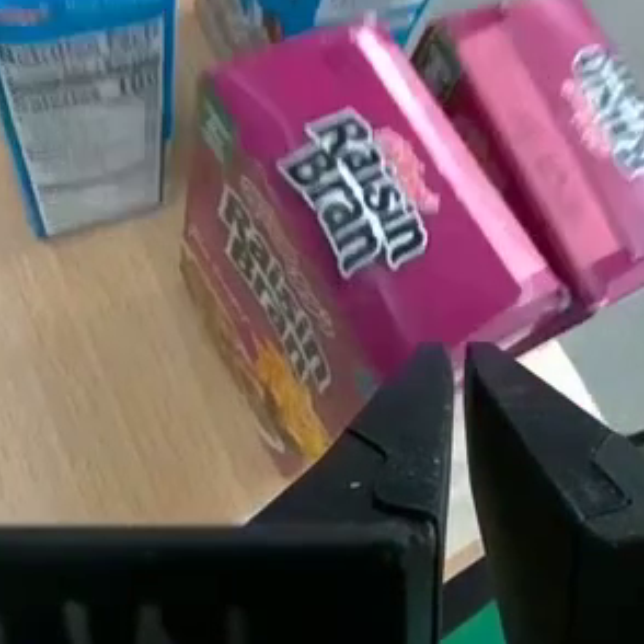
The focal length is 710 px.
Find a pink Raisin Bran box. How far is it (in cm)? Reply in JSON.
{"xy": [531, 79], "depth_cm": 15.1}
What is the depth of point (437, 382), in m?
0.089
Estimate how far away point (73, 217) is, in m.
0.219
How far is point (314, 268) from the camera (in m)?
0.127
